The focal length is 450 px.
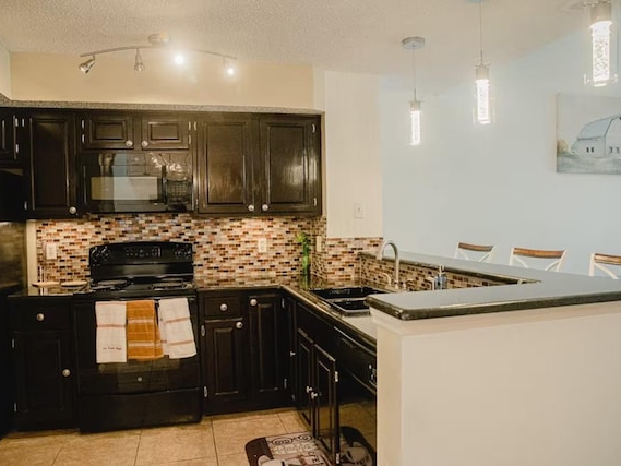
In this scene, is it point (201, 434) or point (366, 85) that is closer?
point (201, 434)

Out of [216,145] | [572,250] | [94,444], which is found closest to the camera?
[94,444]

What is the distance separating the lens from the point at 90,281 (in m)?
3.24

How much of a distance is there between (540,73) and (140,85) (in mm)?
3982

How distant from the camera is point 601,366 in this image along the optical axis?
149 centimetres

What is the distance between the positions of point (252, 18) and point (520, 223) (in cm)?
358

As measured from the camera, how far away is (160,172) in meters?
3.14

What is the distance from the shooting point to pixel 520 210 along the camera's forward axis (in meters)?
4.74

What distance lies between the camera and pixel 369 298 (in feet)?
4.62

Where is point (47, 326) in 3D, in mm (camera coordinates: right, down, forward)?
(-1683, 600, 2847)

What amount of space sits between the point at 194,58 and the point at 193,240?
1346mm

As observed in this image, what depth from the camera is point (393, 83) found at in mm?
3659

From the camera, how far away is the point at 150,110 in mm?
3154

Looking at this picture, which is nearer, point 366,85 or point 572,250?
point 366,85

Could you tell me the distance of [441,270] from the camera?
2.34 meters

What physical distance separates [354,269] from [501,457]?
208 centimetres

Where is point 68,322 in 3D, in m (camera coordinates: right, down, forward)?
(-1.55, 0.57, 2.86)

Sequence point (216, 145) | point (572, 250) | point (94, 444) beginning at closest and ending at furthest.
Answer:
point (94, 444) → point (216, 145) → point (572, 250)

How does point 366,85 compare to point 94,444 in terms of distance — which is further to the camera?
point 366,85

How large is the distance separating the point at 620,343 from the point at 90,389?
2855mm

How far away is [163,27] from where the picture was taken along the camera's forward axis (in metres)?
2.52

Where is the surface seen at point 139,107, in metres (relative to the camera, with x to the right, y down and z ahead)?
(-1.19, -0.87, 3.10)

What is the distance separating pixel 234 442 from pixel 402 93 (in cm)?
327
